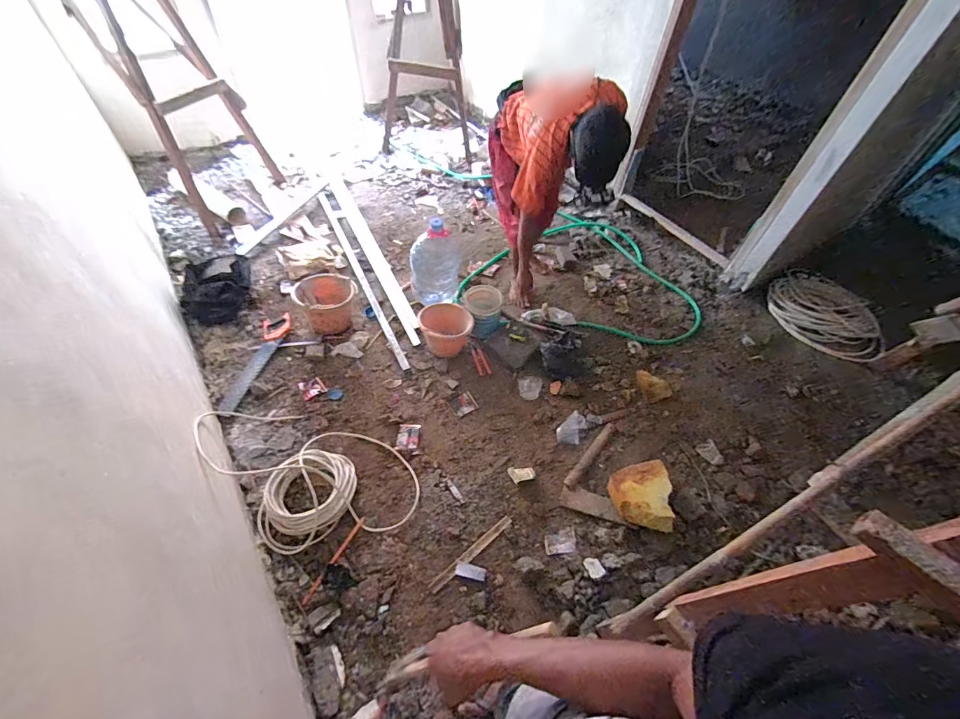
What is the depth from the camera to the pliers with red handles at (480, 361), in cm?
190.3
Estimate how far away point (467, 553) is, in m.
1.409
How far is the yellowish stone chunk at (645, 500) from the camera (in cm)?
149.5
